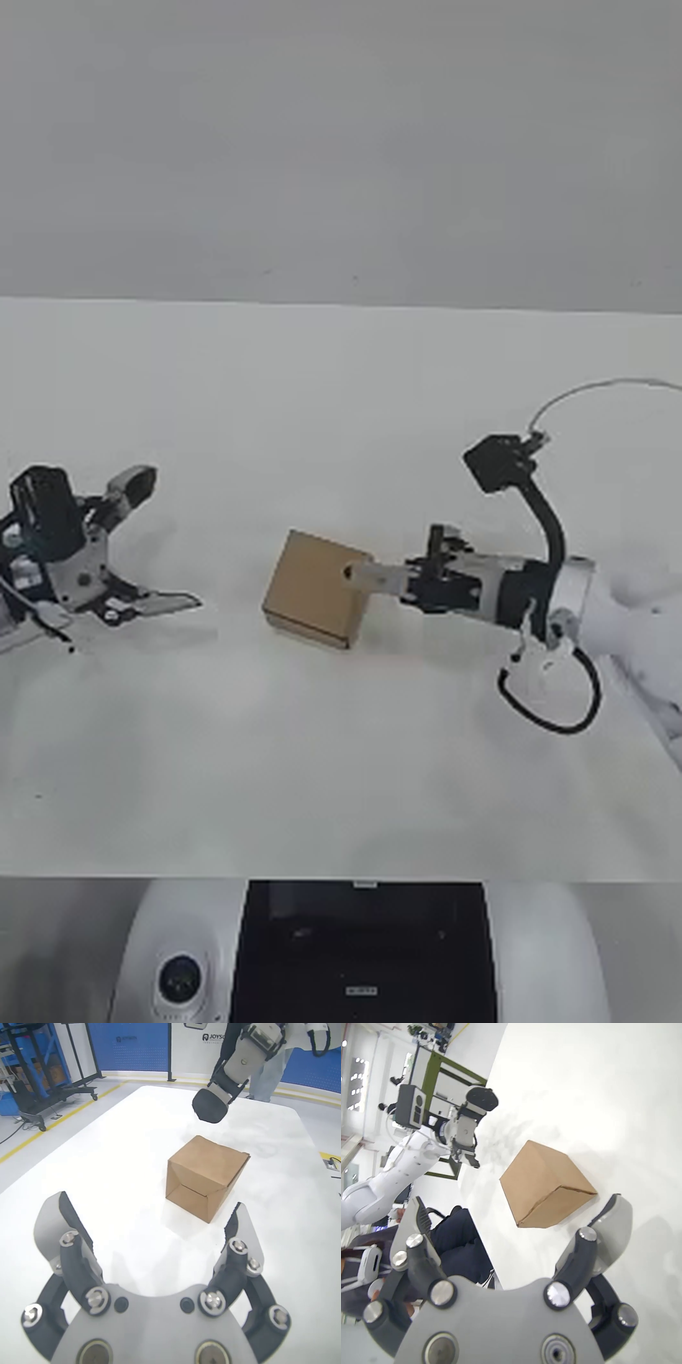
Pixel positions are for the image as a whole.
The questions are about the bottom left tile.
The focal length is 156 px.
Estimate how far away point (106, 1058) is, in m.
2.864
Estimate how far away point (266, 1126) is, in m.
0.428
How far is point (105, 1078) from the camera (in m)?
3.141
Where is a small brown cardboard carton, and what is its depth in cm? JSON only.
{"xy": [205, 1178], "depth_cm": 18.2}
